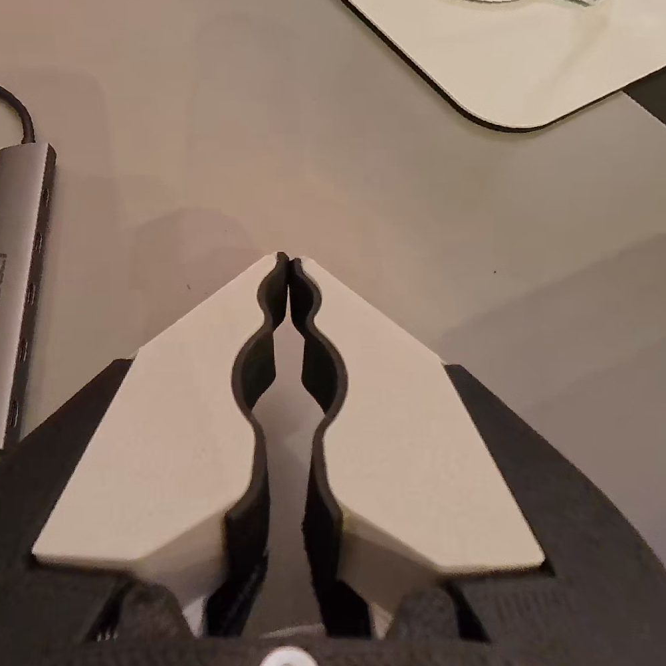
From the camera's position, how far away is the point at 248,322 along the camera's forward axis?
104mm

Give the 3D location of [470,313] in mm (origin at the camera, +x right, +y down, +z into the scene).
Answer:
(49, -8, 202)

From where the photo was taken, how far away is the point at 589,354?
20.1cm

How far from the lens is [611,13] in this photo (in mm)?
291

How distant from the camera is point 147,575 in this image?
63 millimetres

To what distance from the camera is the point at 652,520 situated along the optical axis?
0.177 m

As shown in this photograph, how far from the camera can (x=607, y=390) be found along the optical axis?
0.640 feet

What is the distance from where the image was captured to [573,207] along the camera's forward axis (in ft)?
0.760

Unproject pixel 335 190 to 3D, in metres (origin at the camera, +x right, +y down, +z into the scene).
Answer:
(0.000, -0.059, 0.220)

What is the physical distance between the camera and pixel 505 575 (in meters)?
0.067

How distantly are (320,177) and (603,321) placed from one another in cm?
12.2

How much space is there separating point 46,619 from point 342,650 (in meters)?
0.032

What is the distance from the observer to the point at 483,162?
0.237 m

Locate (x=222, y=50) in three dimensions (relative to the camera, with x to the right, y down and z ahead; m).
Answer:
(-0.054, -0.136, 0.249)
